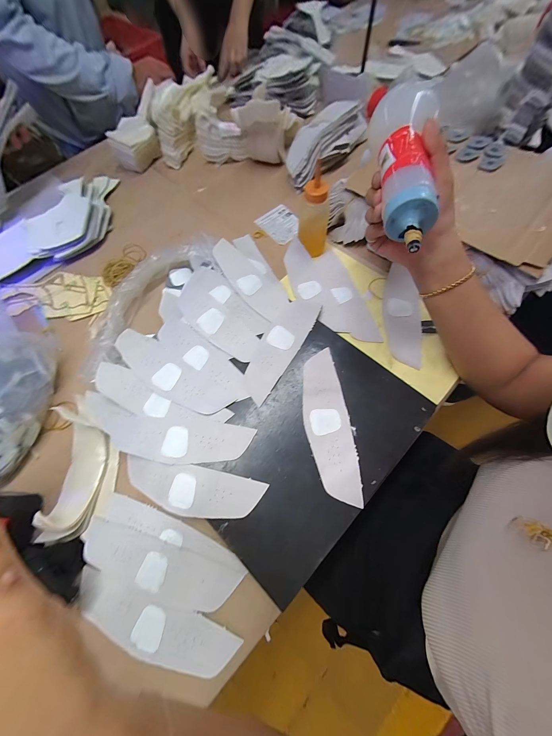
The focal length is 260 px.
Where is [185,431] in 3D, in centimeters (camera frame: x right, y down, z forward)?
(-12.0, 8.4, 34.3)

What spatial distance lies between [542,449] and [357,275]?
338 mm

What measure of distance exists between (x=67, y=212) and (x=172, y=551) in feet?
2.055

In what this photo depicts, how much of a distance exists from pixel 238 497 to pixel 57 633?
0.214 m

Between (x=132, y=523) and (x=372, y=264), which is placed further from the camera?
(x=372, y=264)

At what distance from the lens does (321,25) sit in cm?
76.6

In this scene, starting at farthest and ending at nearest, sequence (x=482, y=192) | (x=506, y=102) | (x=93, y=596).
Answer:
(x=506, y=102) → (x=482, y=192) → (x=93, y=596)

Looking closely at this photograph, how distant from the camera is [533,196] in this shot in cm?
40.5

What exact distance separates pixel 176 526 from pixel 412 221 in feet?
1.388

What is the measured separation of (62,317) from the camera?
0.455 m

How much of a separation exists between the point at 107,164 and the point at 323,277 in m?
0.616

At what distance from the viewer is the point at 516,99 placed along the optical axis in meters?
0.501

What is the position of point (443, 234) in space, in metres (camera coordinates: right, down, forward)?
(0.179, -0.142, 0.276)

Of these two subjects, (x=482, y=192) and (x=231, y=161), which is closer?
(x=482, y=192)

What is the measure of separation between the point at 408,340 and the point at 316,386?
0.169 metres

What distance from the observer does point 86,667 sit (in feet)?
0.372

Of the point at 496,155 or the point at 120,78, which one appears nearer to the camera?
the point at 496,155

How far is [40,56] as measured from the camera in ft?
1.724

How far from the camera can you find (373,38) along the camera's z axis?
774 millimetres

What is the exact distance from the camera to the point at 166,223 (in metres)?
0.530

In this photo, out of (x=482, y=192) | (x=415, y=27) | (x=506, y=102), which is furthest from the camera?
(x=415, y=27)

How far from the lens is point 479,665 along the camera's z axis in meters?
0.167

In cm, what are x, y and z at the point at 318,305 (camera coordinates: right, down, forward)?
(7.0, -10.4, 42.6)
